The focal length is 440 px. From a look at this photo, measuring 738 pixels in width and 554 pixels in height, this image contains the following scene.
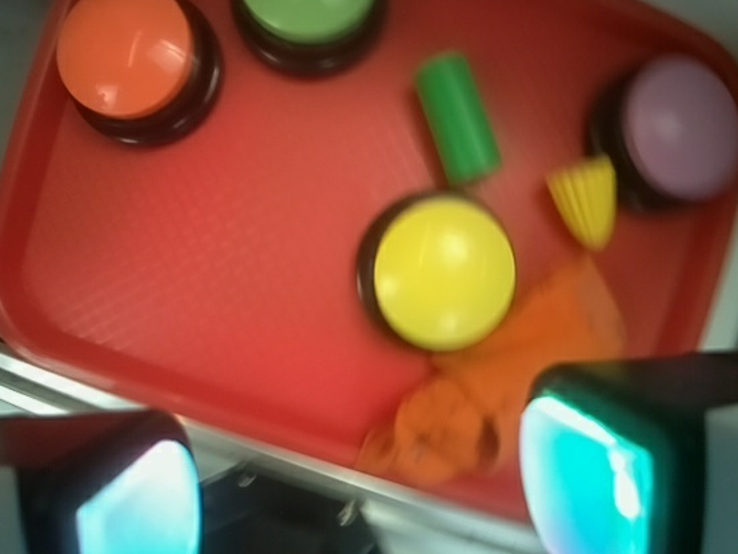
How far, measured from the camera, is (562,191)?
0.246m

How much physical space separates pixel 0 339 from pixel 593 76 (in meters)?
0.399

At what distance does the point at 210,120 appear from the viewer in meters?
0.255

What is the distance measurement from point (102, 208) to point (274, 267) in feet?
0.358

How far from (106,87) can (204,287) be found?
0.392 ft

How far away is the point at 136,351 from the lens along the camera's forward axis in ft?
0.847

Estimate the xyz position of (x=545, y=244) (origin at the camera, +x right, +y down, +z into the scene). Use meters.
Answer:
(0.105, -0.019, 0.262)

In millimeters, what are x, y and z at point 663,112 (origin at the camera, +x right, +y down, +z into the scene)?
(161, -90, 231)

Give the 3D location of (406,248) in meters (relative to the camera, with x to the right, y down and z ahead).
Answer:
(0.019, -0.015, 0.229)

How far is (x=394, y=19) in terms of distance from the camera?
25.7 cm

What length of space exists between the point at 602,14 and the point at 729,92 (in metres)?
0.086

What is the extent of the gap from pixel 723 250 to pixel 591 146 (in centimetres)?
10.3

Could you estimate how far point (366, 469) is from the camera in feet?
0.817

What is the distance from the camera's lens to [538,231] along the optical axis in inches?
10.33

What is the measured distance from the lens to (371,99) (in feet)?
0.853

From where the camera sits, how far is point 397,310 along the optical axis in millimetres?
230

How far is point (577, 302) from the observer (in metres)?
0.245

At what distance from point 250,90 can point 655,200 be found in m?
0.244
